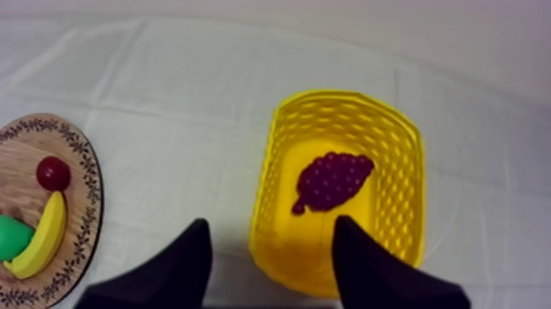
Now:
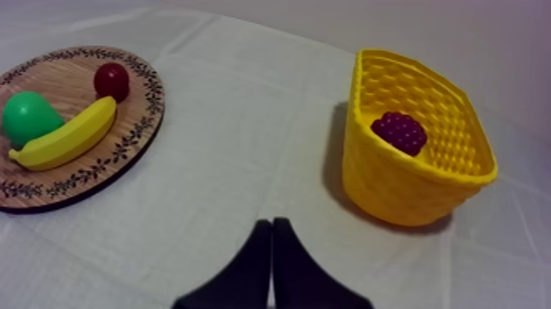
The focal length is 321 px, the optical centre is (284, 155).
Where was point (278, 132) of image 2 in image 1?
[208, 193]
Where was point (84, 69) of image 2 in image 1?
[30, 147]
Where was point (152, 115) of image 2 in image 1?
[93, 204]
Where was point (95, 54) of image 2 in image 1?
[34, 126]
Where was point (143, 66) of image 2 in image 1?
[75, 136]
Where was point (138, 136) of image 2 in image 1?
[88, 232]
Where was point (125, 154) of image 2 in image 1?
[82, 253]
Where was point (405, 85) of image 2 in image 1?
[348, 114]
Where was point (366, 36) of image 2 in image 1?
[317, 12]
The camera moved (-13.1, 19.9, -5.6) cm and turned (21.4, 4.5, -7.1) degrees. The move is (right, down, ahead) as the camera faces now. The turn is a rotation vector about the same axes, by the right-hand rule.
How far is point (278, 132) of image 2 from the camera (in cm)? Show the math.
In image 1: (208, 193)
Lens distortion: small
With the camera's turn undone = (208, 193) rotated by (-21.4, -4.5, 7.1) degrees = (157, 316)
Shift in y = 316 - 132 = 184 px
Pixels from centre = 316 - 155 = 161 px
Depth = (focal length * move down - pixels from centre * move ahead) / shift = (321 * 19.9 - 161 * (-5.6)) / 184 = (6387.9 - (-901.6)) / 184 = 7289.5 / 184 = 39.6 cm
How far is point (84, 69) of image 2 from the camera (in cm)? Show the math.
In image 1: (30, 147)
Lens distortion: too large to triangulate
Estimated depth ≈ 39.3 cm
